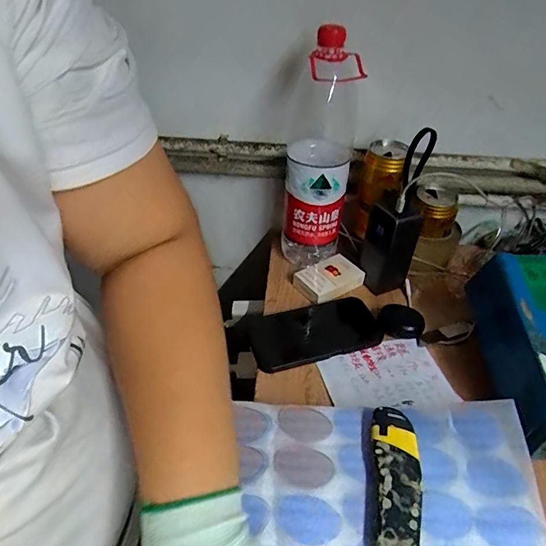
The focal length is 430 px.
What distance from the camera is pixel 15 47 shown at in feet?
0.676

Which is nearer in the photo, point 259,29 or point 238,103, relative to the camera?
point 259,29

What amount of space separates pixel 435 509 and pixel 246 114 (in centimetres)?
54.2

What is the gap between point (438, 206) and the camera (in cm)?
63.3

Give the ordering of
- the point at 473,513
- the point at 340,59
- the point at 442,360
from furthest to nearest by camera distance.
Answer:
the point at 442,360 → the point at 340,59 → the point at 473,513

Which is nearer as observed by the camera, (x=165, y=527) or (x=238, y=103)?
(x=165, y=527)

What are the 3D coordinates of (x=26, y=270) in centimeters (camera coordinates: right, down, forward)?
(-13.3, -0.1, 23.3)

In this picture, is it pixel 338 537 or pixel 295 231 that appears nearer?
pixel 338 537

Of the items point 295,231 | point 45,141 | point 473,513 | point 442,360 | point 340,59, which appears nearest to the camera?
point 45,141

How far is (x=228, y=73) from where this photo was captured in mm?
627

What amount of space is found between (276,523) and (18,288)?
25.7 cm

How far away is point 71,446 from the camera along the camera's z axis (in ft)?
0.909

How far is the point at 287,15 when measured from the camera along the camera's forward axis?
1.799 ft

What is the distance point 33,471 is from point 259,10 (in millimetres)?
569

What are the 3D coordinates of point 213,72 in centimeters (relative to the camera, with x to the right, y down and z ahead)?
(-8.7, -29.6, 63.7)

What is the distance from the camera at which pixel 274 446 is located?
1.267 feet

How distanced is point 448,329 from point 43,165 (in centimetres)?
52.1

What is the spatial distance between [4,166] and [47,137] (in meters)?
0.031

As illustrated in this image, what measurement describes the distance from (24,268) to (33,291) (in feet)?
0.052

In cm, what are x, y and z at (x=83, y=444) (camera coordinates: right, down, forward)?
(-12.5, 11.3, 28.6)

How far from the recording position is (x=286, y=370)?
20.30 inches

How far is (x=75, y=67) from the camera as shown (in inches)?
9.08

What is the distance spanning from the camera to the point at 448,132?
0.930 meters
